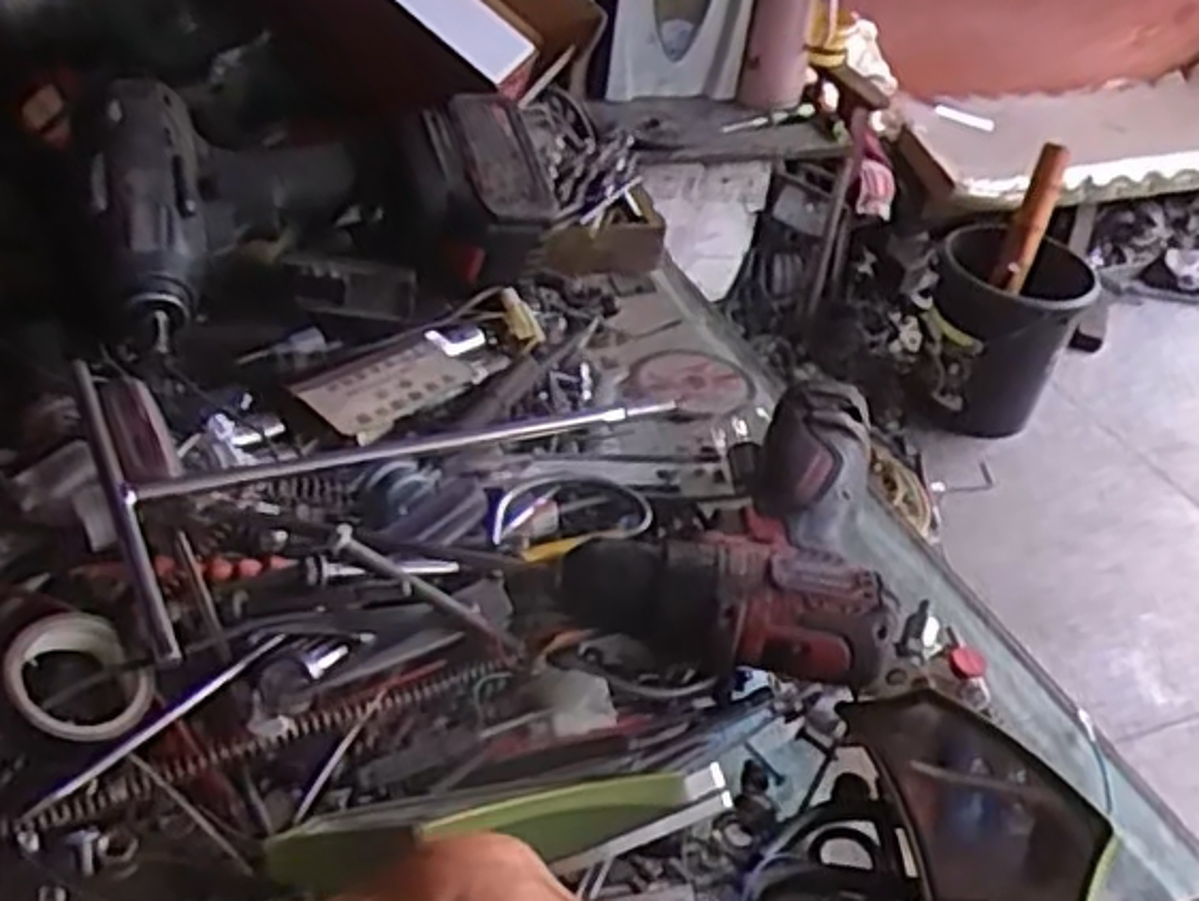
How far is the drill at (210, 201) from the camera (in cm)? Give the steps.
Edge pixels: (83, 228), (532, 141)
Real size ~ 26.4 cm
Apparent size = sqrt((532 - 83)**2 + (228 - 141)**2) = 457 px
Focal length ~ 1180 px
Distance = focal length * real size / apparent size = 1180 * 26.4 / 457 = 68.2 cm
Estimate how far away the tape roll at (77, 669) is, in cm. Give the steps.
Edge pixels: (0, 677), (154, 677)
Real size ~ 5.9 cm
Apparent size = 154 - 0 = 154 px
Distance = focal length * real size / apparent size = 1180 * 5.9 / 154 = 45.2 cm
